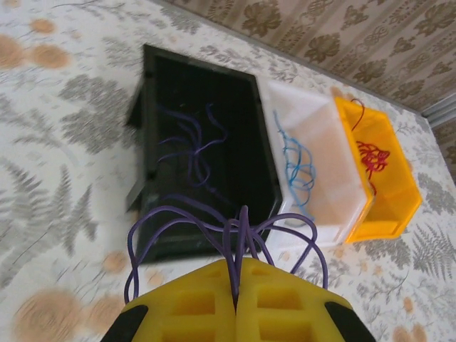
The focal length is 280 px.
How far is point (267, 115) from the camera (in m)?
0.280
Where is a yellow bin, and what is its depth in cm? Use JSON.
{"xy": [383, 162], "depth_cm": 34.9}
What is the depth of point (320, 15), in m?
0.460
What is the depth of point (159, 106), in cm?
30.6
